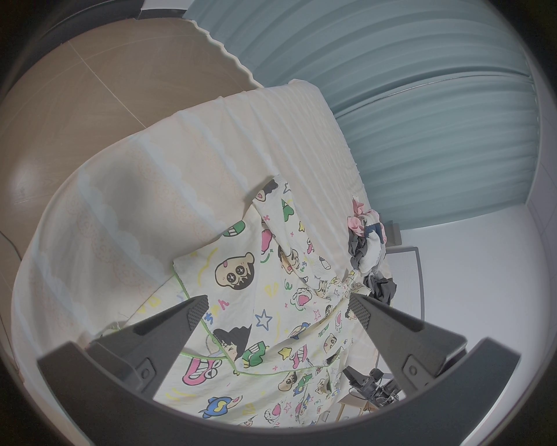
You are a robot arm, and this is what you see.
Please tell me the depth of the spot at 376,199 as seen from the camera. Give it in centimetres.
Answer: 155.0 centimetres.
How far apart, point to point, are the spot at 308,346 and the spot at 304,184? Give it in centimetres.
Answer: Best guess: 34.2 centimetres.
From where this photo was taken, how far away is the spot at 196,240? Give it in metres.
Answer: The camera is 0.144 metres from the spot at 196,240.
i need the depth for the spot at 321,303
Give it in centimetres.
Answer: Its depth is about 27.3 centimetres.
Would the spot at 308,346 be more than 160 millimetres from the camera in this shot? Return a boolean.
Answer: True
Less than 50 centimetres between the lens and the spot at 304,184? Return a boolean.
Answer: True
